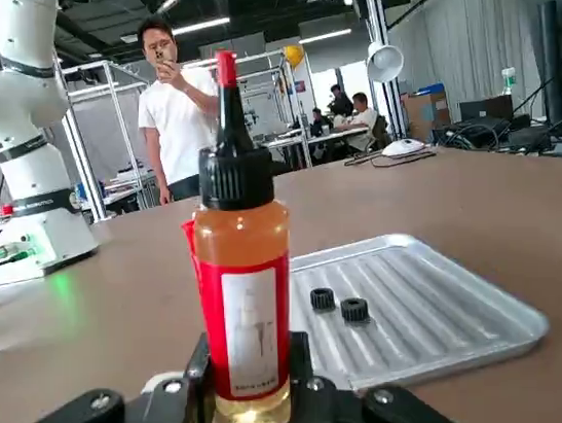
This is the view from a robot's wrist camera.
depth margin the spot at pixel x=560, y=201 over the tray at x=442, y=322: 21.2 centimetres.
extra depth of the spot at pixel x=149, y=252 over the spot at pixel x=242, y=220: 63.0 centimetres.
the oil bottle at x=242, y=300 z distance from camera: 11.8 centimetres.
Euclidean the spot at pixel x=242, y=220–the tray at x=442, y=322: 23.2 centimetres.
